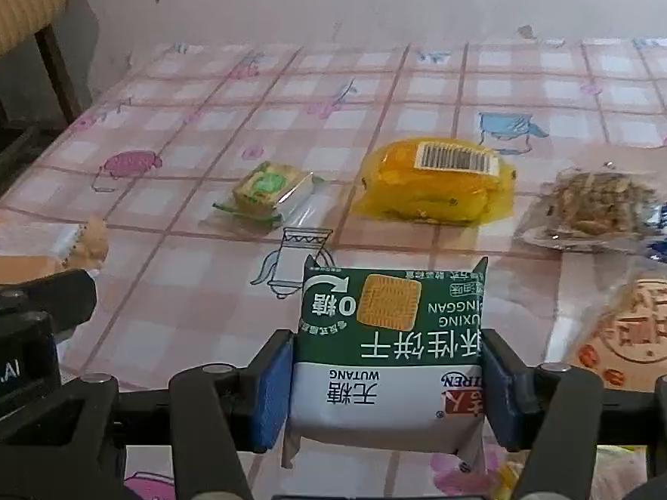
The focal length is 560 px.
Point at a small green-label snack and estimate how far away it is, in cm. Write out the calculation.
Pixel: (388, 370)
Opposite edges: (295, 360), (480, 364)
Apparent span = sqrt((480 - 295)^2 + (364 - 360)^2) = 185 px
Physical span ≈ 4.0 cm
Distance from the camera = focal length * physical span / apparent span = 560 * 4.0 / 185 = 12.1 cm
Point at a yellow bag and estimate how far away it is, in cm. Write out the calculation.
Pixel: (422, 180)
Opposite edges: (361, 173), (514, 186)
Apparent span = sqrt((514 - 361)^2 + (186 - 173)^2) = 154 px
Physical span ≈ 9.4 cm
Distance from the camera = focal length * physical span / apparent span = 560 * 9.4 / 154 = 34.2 cm
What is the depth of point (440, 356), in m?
0.115
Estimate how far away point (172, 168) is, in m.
0.430
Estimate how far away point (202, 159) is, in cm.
43.8
